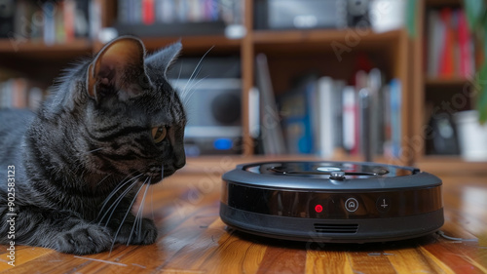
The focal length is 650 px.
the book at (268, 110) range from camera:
2.01 m
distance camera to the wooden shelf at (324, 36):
1.92 m
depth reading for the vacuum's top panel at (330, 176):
0.99 m
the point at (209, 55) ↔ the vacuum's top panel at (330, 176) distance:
1.14 m
